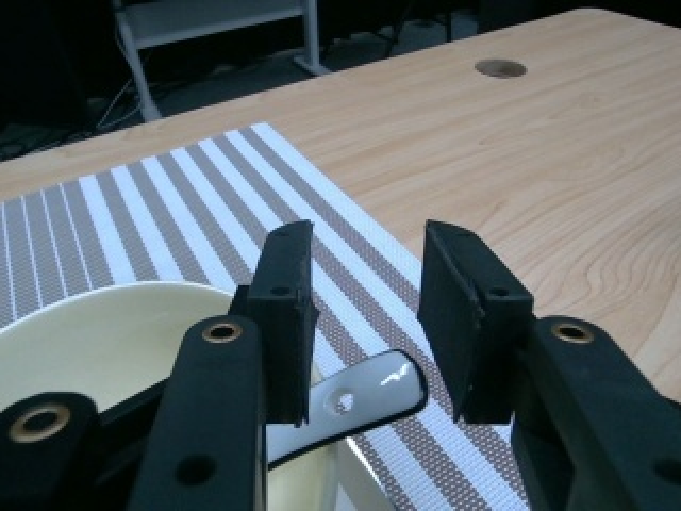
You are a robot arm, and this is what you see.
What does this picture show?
It shows an open gripper reaching toward the handle of a utensil at a bowl on a striped mat.
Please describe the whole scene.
A black two-fingered gripper is open above a handle with a hole near its end, which sticks out over the rim of a cream bowl. The bowl sits on a striped mat on a light wooden table. Behind the table it is dark, with a pale metal frame and some cables.
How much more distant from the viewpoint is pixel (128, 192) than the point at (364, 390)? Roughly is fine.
21cm.
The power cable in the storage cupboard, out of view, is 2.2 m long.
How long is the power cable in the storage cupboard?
The power cable in the storage cupboard is 2.2 m long.
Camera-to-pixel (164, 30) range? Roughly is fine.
179cm.
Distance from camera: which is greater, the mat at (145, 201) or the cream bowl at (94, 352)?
The mat.
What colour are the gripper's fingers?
The gripper's fingers are black.
